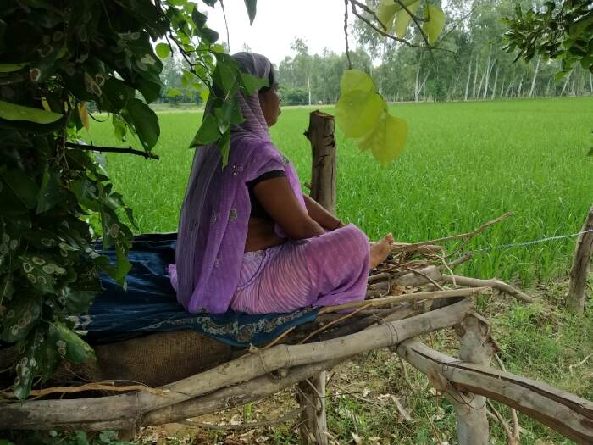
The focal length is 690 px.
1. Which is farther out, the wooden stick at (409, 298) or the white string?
The white string
